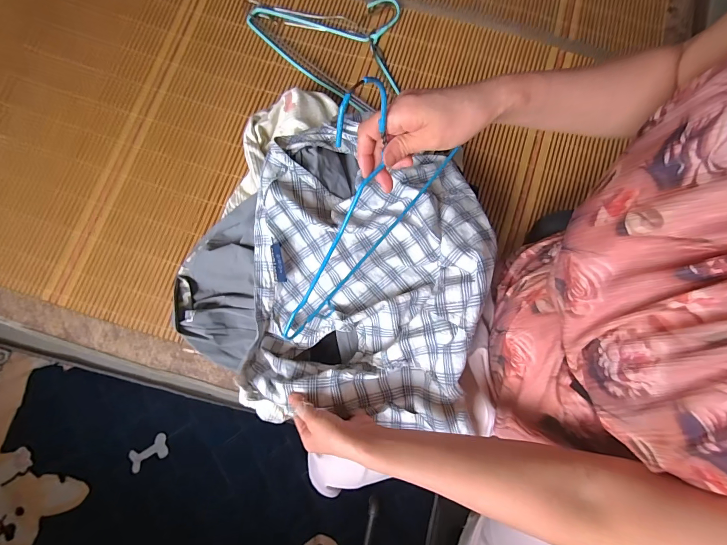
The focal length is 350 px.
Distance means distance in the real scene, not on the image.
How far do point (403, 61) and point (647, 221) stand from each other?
1.779 ft

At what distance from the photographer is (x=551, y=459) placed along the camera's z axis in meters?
0.30

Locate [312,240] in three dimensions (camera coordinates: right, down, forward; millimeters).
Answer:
(-73, -46, 495)

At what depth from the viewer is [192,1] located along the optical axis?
0.62m

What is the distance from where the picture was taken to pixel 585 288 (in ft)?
0.84

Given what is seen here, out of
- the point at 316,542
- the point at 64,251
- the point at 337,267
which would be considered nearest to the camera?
the point at 337,267

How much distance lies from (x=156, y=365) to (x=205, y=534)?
63.3 centimetres

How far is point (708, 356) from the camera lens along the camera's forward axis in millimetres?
186

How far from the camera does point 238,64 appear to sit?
61.9cm

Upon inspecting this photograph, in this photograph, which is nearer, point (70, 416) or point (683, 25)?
point (683, 25)

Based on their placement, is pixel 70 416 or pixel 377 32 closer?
pixel 377 32

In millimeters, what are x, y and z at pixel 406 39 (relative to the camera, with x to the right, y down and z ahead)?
(77, -420, 624)

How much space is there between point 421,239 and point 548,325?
184 millimetres

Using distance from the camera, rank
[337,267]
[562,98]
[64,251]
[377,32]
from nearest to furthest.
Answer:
[562,98] < [337,267] < [64,251] < [377,32]

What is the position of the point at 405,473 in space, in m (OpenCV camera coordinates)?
(0.043, 0.203, 0.351)

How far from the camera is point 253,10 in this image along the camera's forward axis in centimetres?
61.7

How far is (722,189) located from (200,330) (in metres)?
0.54

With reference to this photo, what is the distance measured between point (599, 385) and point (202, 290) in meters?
0.51

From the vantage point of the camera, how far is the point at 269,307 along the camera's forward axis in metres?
0.50

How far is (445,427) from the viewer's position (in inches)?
17.23

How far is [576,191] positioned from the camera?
58.7cm

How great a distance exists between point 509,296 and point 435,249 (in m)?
0.11

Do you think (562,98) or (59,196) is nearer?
(562,98)
